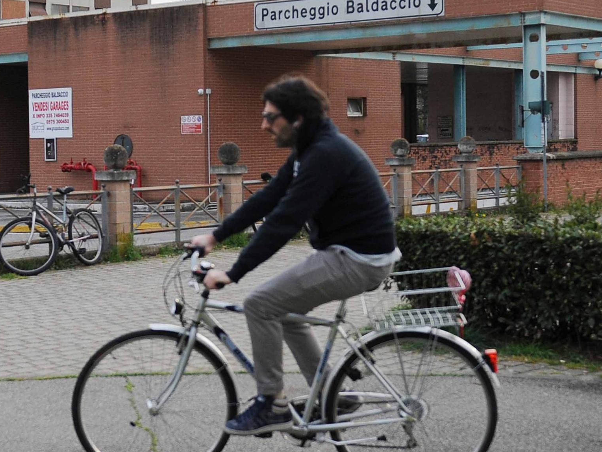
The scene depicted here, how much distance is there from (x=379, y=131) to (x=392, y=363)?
79.2 feet

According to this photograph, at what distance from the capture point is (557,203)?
865 inches

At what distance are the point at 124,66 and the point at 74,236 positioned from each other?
42.2ft

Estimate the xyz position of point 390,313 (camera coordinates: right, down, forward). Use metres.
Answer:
(0.39, 0.38, 4.95)

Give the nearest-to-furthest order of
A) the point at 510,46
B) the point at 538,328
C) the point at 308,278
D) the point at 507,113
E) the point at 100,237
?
1. the point at 308,278
2. the point at 538,328
3. the point at 100,237
4. the point at 510,46
5. the point at 507,113

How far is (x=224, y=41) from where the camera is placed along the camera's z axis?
80.9 feet

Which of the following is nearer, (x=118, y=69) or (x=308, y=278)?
(x=308, y=278)

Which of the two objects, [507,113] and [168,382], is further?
[507,113]

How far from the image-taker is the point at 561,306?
7.77 m

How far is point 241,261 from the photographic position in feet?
15.0

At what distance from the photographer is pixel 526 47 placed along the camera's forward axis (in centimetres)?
2135

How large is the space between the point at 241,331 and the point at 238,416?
1.07m

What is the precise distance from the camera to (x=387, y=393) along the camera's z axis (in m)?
4.90

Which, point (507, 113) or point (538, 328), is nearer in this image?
point (538, 328)

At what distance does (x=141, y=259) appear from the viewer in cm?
1494

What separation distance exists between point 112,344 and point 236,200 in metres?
12.4

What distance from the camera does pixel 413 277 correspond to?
28.7ft

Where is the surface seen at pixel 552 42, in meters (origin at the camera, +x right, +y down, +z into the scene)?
(6.92, -5.04, 31.29)

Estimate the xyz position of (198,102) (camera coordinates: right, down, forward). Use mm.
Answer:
(-2264, -2725, 24996)

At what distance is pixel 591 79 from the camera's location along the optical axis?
41.3m

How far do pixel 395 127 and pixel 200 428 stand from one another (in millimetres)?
24688

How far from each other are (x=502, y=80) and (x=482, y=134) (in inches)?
82.1

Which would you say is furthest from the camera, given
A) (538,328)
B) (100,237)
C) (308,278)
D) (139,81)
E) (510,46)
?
(510,46)
